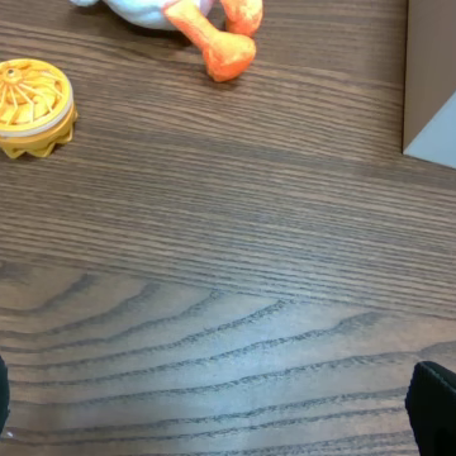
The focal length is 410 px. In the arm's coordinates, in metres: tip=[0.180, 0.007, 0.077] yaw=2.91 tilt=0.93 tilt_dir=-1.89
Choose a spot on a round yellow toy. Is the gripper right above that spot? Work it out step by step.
Round yellow toy: at (22, 108)
Spot straight below the gripper: (182, 402)
Gap right in the image ≈ -0.086 m
Gap up in the image ≈ 0.131 m
Image right, in the arm's axes = (cos(yaw), sin(yaw)) = (cos(2.91), sin(2.91)) = (-0.973, 0.230)
Image up, in the arm's axes = (-sin(yaw), cos(yaw)) = (-0.230, -0.973)
Move = gap right × image right + gap up × image up = -0.086 × (-0.973, 0.230) + 0.131 × (-0.230, -0.973) = (0.054, -0.147) m
Target = tip + move = (0.180, 0.007) + (0.054, -0.147) = (0.234, -0.140) m
Length of the move = √(0.054² + (-0.147)²) = 0.157 m
Lined up (within 0.02 m)? 0.157 ≥ 0.02, so no
